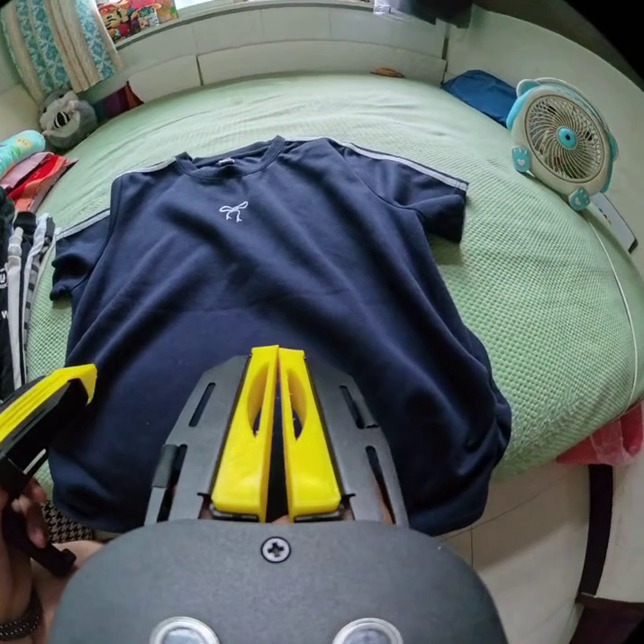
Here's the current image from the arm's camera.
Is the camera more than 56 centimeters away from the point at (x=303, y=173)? no
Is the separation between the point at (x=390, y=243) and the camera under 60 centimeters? yes
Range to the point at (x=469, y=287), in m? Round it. 0.28 meters
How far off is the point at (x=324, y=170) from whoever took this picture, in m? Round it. 0.35 meters
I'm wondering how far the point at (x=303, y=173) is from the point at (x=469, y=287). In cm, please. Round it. 29 centimeters
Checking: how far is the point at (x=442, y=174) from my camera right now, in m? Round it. 0.37 meters
